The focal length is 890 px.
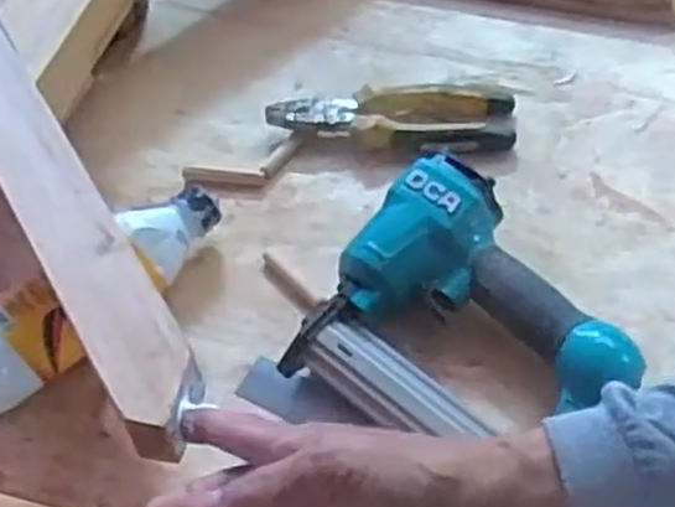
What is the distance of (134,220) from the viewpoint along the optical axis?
583 mm

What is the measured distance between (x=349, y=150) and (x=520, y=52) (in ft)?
0.526

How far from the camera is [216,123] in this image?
2.269 ft

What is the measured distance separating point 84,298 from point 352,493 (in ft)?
0.698

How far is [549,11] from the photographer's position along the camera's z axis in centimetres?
71.9

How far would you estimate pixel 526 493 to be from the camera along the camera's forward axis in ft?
1.135

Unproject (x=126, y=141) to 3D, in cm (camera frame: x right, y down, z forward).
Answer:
(-14.9, -7.9, 69.9)

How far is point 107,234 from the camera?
51.8cm

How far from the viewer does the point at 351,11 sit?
0.754 meters

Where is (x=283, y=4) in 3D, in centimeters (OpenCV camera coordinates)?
(-3.8, -20.0, 76.5)

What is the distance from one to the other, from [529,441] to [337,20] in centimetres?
48.0

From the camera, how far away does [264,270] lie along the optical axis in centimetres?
60.4

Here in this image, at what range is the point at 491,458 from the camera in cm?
35.4

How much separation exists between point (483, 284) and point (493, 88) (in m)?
0.198

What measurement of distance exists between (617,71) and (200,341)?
374mm

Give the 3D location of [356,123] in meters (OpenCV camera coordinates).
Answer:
(0.018, -0.091, 0.654)

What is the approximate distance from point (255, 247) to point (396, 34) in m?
0.228

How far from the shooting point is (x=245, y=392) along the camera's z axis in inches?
21.91

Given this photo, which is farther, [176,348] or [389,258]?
[389,258]
